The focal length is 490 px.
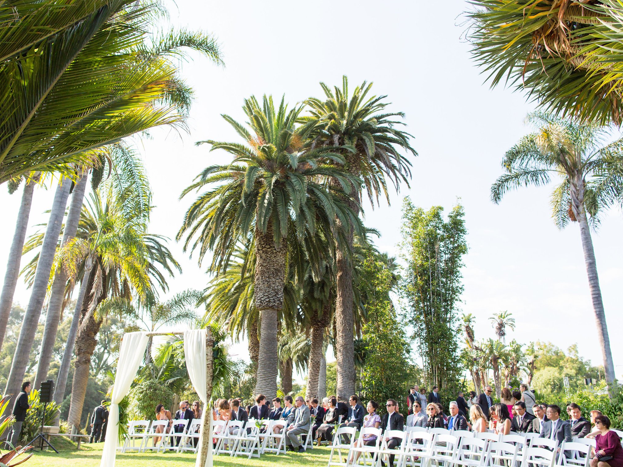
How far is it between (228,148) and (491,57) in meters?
13.4

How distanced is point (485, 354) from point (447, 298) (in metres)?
34.3

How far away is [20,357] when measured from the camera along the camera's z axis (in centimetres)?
1370

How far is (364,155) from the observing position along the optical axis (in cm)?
2265

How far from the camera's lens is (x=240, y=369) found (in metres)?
39.5

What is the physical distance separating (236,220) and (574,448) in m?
13.1

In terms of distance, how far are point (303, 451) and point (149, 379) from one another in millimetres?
11685

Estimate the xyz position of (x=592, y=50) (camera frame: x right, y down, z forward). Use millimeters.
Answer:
(3247, -2124, 5915)

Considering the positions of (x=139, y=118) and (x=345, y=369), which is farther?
(x=345, y=369)

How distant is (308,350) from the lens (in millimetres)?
34315

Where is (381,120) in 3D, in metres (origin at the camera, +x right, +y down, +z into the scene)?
(3.13, -5.08, 22.51)

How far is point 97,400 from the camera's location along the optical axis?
4829 centimetres

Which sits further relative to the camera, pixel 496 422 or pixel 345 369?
pixel 345 369

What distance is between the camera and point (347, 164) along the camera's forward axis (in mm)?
21406

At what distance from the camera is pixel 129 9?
6176 mm

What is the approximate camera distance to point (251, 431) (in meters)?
13.4

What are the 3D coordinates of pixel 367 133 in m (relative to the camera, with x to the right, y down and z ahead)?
(2.45, -4.38, 21.77)

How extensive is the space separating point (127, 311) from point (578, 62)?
23.2 m

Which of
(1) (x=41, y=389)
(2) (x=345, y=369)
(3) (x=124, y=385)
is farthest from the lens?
(2) (x=345, y=369)

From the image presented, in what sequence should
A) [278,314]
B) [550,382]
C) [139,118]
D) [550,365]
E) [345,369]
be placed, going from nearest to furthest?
[139,118] → [345,369] → [278,314] → [550,382] → [550,365]

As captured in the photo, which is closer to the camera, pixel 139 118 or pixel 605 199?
pixel 139 118

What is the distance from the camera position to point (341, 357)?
1950 cm

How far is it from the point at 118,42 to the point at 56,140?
1.49 m
